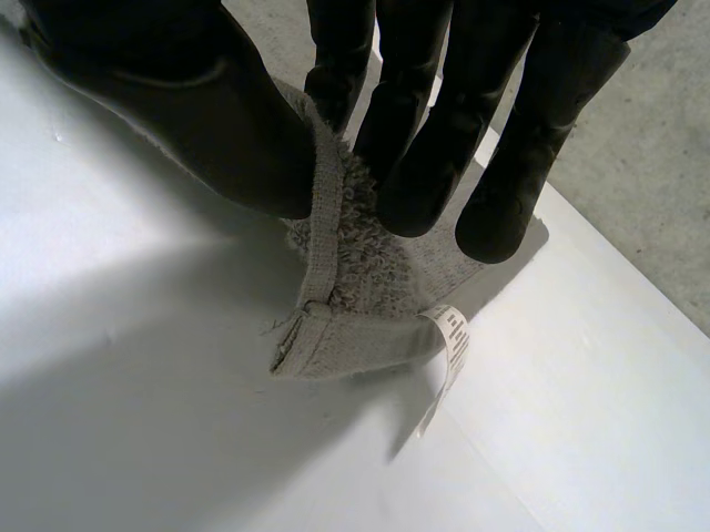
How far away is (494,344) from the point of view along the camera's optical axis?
0.240m

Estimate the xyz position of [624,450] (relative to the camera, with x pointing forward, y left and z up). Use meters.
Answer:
(0.247, -0.156, -0.107)

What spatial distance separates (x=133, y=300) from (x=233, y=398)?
43 mm

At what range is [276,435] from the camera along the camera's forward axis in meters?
0.132

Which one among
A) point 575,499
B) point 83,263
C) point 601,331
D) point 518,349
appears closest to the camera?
point 83,263

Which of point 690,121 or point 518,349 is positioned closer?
point 518,349

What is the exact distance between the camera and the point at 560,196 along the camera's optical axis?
628mm

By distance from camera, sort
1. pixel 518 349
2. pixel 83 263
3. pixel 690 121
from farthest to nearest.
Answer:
pixel 690 121 > pixel 518 349 > pixel 83 263

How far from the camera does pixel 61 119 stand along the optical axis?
0.540 ft

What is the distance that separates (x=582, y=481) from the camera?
207 millimetres

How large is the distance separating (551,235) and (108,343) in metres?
0.430

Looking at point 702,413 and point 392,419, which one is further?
point 702,413

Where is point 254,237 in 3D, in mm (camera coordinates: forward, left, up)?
(180, 40, 10)

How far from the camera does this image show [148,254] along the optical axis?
0.489ft

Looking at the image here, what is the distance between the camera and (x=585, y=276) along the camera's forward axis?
1.384 ft

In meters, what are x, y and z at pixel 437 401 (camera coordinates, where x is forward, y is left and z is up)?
(0.175, -0.035, -0.056)

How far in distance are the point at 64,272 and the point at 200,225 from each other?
2.01 inches

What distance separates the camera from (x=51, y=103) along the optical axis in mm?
167

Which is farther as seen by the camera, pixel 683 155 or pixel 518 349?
pixel 683 155

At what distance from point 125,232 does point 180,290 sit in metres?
0.029

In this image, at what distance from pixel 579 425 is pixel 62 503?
0.239 meters

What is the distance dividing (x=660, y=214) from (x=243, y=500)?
0.653 metres

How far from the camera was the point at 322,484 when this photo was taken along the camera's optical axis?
13.0 centimetres
